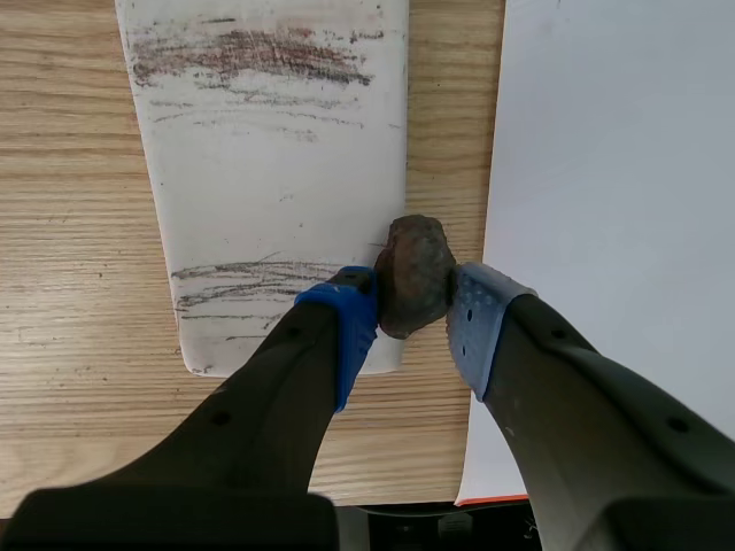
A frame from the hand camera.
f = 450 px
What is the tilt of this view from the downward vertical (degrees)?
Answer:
23
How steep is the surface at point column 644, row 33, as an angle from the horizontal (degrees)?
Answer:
1
